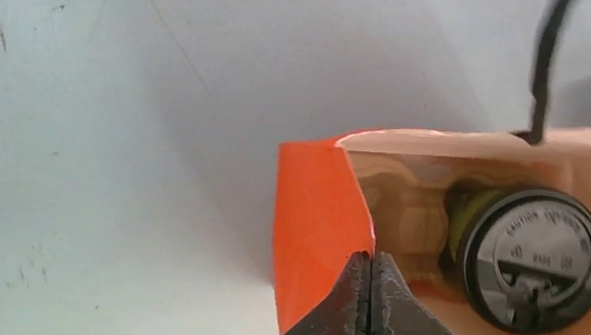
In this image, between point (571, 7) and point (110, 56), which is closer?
point (110, 56)

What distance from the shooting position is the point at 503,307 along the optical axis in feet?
0.948

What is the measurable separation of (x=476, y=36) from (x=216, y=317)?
34.6cm

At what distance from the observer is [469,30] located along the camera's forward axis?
49.0 cm

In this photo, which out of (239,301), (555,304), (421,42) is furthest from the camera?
(421,42)

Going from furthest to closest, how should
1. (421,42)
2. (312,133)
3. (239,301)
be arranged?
(421,42) → (312,133) → (239,301)

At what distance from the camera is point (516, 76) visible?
48.1cm

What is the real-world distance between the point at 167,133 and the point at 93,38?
0.320ft

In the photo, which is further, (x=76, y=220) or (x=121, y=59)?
(x=121, y=59)

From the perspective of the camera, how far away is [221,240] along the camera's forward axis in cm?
40.6

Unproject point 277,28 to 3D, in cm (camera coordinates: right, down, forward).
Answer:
(-1.4, -12.0, 46.8)

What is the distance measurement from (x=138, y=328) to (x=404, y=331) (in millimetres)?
333

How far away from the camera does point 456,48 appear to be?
19.01 inches

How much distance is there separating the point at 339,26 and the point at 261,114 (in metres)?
0.112

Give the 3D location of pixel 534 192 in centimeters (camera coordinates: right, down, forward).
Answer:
(14.1, 1.5, 29.0)

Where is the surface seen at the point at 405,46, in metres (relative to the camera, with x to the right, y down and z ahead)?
(0.102, -0.111, 0.477)

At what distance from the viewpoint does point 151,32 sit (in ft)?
1.488

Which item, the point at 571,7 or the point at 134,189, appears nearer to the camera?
the point at 134,189

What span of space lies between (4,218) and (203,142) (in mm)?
146

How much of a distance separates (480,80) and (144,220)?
0.318 meters

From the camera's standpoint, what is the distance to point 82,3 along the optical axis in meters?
0.455

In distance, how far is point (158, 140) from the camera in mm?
425

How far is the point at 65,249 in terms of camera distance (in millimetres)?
393
